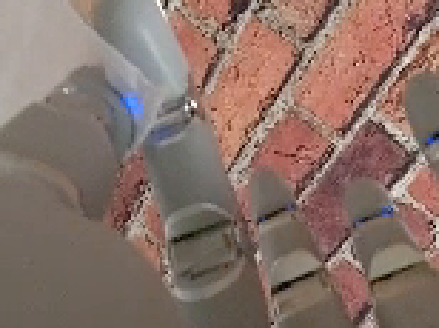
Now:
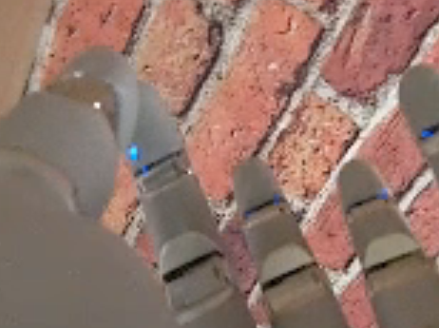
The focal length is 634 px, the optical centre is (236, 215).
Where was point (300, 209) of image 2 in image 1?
[415, 150]
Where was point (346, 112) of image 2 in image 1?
out of view
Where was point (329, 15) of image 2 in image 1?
out of view
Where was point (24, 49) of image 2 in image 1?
out of view
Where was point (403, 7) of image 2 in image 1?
out of view
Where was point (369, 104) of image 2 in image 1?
out of view
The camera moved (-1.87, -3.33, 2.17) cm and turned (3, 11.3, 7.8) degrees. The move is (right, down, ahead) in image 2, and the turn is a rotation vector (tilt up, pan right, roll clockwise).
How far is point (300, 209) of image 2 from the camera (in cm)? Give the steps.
In image 1: (415, 150)
Lens distortion: small, but non-square pixels can throw off triangulation
Depth by eye ≈ 59.4 cm
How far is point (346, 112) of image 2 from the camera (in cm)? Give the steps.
In image 1: out of view, so can't triangulate
Depth by eye ≈ 54.3 cm
